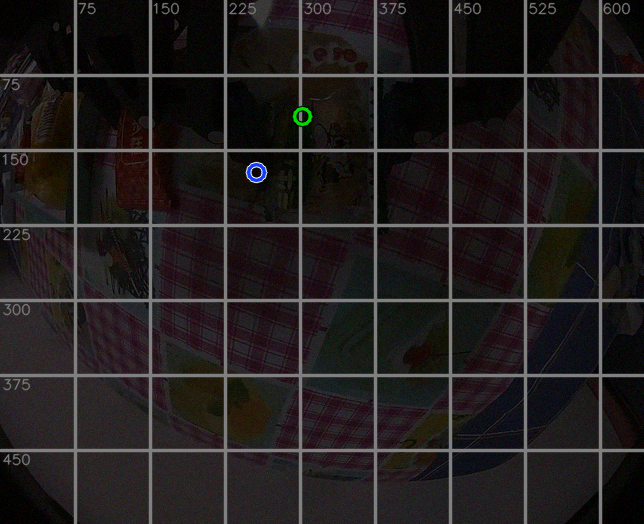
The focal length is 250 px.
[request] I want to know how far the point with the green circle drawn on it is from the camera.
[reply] Seen from the camera, the point with the green circle drawn on it lies at a depth of 8.5 cm.
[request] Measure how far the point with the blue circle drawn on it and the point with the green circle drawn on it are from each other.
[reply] The distance separating the point with the blue circle drawn on it and the point with the green circle drawn on it is roughly 2.8 cm.
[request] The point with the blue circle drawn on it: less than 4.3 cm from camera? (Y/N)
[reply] N.
